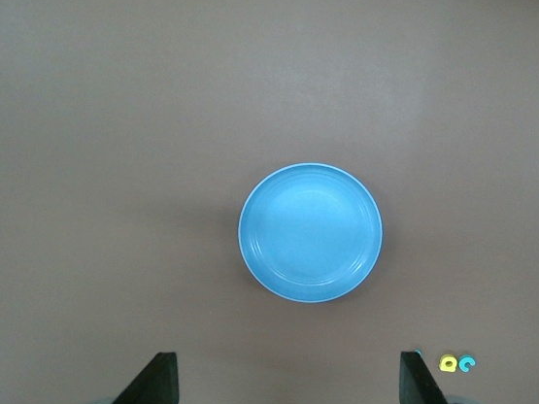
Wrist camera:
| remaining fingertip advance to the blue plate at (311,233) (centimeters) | 38 |
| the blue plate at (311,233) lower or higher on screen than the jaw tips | higher |
